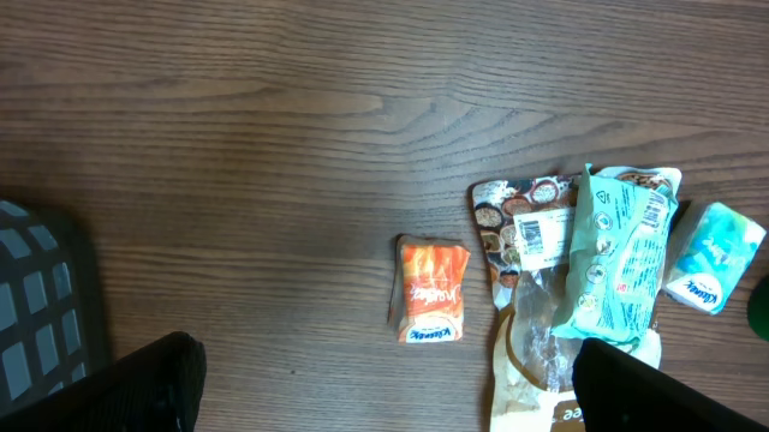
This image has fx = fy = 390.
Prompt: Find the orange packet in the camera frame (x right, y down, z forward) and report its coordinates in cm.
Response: (2.8, 6.1, 27.5)

